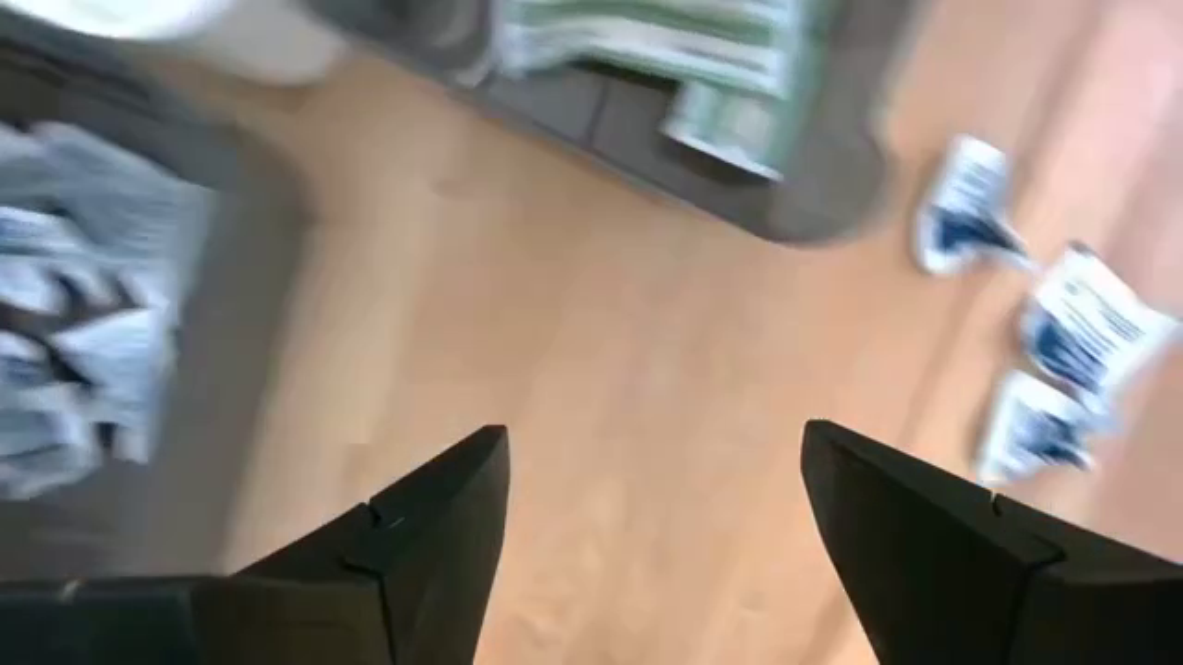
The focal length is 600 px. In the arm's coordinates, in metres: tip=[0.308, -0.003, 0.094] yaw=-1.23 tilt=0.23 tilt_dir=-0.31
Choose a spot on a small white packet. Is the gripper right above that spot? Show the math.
Small white packet: at (963, 229)
Going straight down, the gripper lands at: (587, 348)
Offset right in the picture: about 0.134 m
Offset up in the picture: about 0.040 m
Picture right, in the arm's axes = (cos(yaw), sin(yaw)) = (cos(-1.23), sin(-1.23)) = (0.334, -0.942)
Picture up, in the arm's axes = (-sin(yaw), cos(yaw)) = (0.942, 0.334)
Move = offset right * picture right + offset up * picture up = 0.134 * (0.334, -0.942) + 0.040 * (0.942, 0.334) = (0.082, -0.113) m
Target = tip + move = (0.308, -0.003) + (0.082, -0.113) = (0.390, -0.116) m
Distance to move = sqrt(0.082^2 + (-0.113)^2) = 0.140 m
Lined up (within 0.02 m)? 0.140 >= 0.02, so no
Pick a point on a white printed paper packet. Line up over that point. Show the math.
White printed paper packet: at (1095, 333)
Going straight down, the gripper lands at: (587, 348)
Offset right in the picture: about 0.193 m
Offset up in the picture: about 0.002 m
Picture right, in the arm's axes = (cos(yaw), sin(yaw)) = (cos(-1.23), sin(-1.23)) = (0.334, -0.942)
Picture up, in the arm's axes = (-sin(yaw), cos(yaw)) = (0.942, 0.334)
Move = offset right * picture right + offset up * picture up = 0.193 * (0.334, -0.942) + 0.002 * (0.942, 0.334) = (0.066, -0.181) m
Target = tip + move = (0.308, -0.003) + (0.066, -0.181) = (0.374, -0.184) m
Distance to move = sqrt(0.066^2 + (-0.181)^2) = 0.193 m
Lined up already (within 0.02 m)? 0.193 >= 0.02, so no
